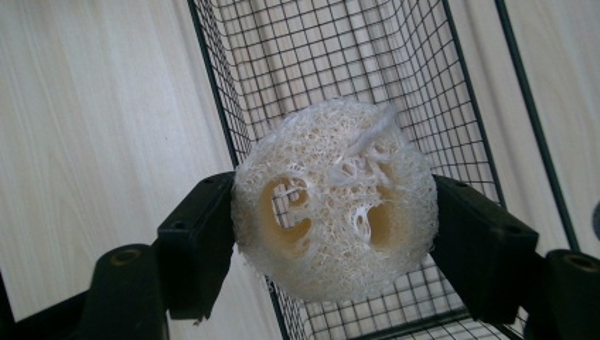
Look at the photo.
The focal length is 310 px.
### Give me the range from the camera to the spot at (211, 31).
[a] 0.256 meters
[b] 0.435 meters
[a]

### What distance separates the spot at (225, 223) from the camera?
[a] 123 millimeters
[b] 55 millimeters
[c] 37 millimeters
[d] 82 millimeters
[d]

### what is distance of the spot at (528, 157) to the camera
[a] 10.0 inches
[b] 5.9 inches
[a]

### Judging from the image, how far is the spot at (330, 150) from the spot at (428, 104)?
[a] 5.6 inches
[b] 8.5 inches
[b]

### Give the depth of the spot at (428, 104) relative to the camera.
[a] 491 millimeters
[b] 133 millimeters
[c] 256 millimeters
[c]

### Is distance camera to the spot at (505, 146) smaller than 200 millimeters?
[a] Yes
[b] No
[b]

